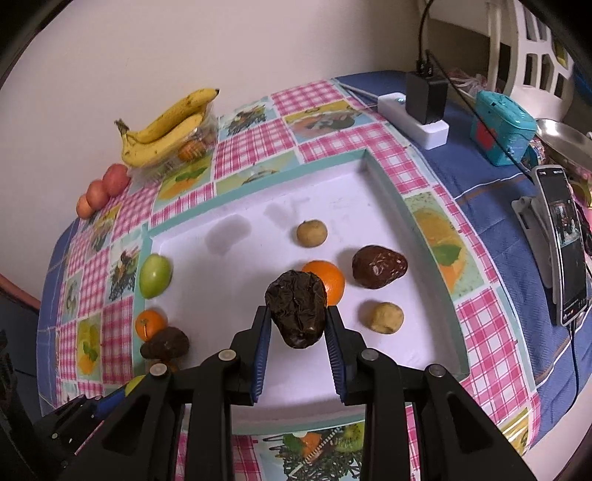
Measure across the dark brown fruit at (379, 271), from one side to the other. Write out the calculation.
Real span ≈ 3.1 cm
Opposite edges: (379, 246), (379, 288)
Span in the image = 288 - 246 = 42 px
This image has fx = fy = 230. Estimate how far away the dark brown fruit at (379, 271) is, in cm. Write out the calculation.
Distance from the camera = focal length * real span / span in the image = 230 * 3.1 / 42 = 17.0 cm
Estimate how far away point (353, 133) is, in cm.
25.9
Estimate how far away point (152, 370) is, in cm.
6.2
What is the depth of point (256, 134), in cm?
32.6
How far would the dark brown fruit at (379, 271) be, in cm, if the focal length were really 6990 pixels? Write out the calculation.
Distance from the camera = focal length * real span / span in the image = 6990 * 3.1 / 42 = 515.9 cm
